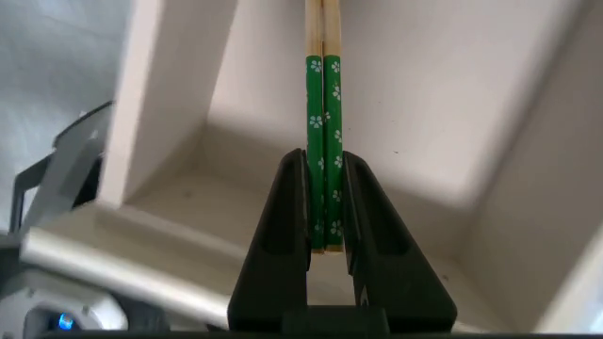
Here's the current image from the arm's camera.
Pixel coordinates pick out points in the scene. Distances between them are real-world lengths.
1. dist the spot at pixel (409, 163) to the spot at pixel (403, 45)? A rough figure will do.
12 cm
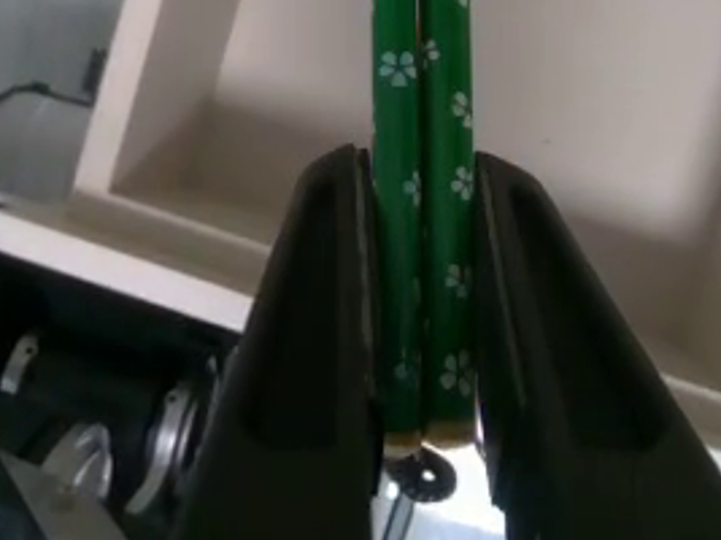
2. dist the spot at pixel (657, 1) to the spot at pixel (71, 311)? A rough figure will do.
52 cm
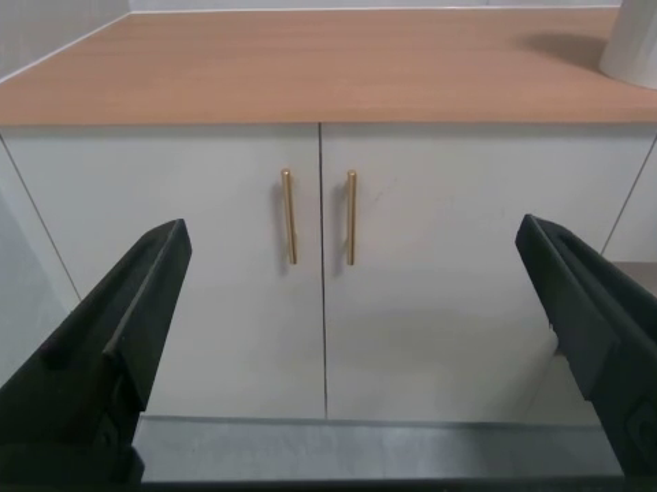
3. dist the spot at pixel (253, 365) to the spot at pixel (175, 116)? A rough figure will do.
48 cm
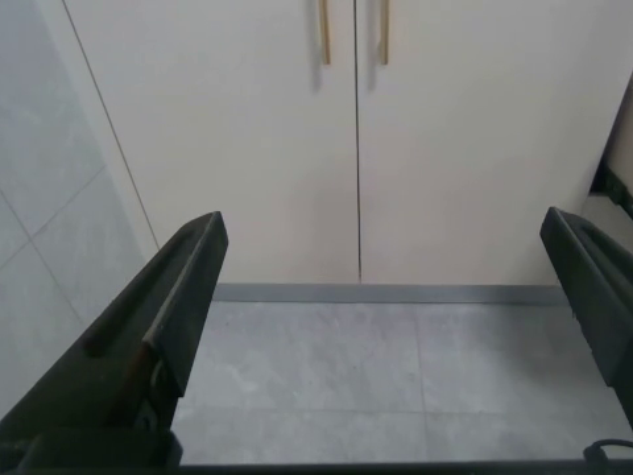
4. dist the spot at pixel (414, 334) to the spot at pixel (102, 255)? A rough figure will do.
62 cm
